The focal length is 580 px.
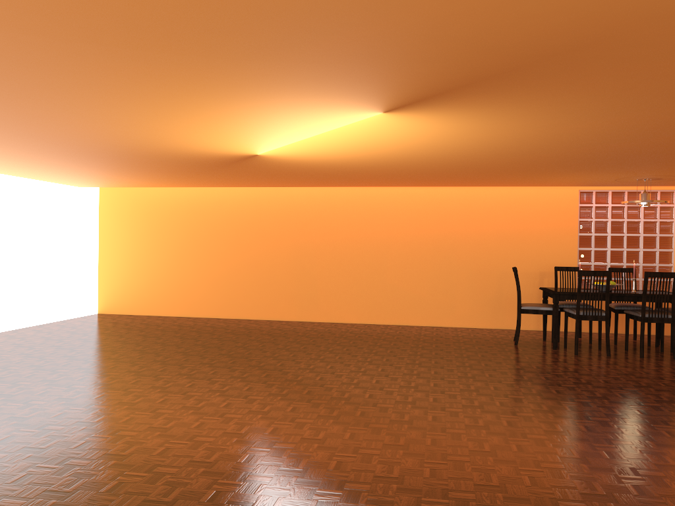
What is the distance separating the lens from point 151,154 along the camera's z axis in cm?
476

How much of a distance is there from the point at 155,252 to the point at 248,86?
5752 mm

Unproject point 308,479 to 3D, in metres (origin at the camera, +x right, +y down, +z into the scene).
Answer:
(-0.12, 0.96, 2.47)

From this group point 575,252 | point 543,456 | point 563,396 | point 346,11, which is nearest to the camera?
point 346,11

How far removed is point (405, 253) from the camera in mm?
7407

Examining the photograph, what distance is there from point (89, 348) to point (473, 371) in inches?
137

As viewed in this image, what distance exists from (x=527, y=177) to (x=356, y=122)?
3062 mm

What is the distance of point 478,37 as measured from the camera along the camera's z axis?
6.61ft

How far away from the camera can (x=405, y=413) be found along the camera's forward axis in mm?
3478

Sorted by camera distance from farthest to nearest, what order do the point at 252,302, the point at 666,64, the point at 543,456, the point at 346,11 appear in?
the point at 252,302
the point at 543,456
the point at 666,64
the point at 346,11

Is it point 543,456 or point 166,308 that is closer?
point 543,456

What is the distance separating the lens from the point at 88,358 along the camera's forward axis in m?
5.00

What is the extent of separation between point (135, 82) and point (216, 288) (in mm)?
5403

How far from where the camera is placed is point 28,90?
2.81 metres

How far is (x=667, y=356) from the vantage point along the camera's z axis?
549 centimetres

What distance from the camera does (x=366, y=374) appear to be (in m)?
4.52

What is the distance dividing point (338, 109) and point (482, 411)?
199 cm

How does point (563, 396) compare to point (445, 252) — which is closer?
point (563, 396)

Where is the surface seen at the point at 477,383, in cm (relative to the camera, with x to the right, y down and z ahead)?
(102, 96, 427)

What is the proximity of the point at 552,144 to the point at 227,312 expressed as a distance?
5.05 metres

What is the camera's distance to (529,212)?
23.4 ft

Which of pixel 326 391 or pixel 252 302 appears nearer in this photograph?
pixel 326 391

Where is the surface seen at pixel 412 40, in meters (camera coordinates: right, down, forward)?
(0.26, -0.75, 2.05)
